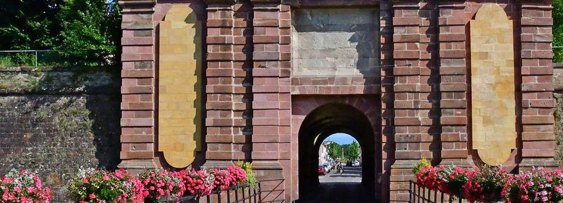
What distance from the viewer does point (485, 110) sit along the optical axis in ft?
82.4

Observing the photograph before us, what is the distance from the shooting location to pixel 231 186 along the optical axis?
19.9 metres

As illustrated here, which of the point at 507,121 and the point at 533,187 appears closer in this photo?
the point at 533,187

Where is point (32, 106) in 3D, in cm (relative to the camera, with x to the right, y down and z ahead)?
(-761, 14, 2804)

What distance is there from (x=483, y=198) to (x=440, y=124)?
9.89 meters

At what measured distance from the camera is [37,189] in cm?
859

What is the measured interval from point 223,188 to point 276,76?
7174 mm

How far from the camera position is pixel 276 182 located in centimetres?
2507

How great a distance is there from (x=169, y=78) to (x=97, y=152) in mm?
3466

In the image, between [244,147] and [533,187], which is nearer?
[533,187]

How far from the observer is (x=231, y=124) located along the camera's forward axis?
2535 cm

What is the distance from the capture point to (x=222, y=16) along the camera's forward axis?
2563 cm

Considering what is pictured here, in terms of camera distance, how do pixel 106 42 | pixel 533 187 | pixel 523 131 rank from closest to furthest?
1. pixel 533 187
2. pixel 523 131
3. pixel 106 42

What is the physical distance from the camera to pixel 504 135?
25.1m

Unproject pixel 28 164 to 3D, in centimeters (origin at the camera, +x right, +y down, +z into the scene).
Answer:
(-761, 188, 2767)

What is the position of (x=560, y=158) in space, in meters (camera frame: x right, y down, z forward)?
(8.24, 1.70, 26.27)

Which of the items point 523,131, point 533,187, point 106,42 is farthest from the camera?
point 106,42

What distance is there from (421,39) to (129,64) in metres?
8.36

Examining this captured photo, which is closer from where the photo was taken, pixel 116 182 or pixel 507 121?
pixel 116 182

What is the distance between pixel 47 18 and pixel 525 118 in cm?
2171

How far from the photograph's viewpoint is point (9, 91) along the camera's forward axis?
28.1 meters

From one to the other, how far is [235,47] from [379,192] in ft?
19.1

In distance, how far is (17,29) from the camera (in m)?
37.3
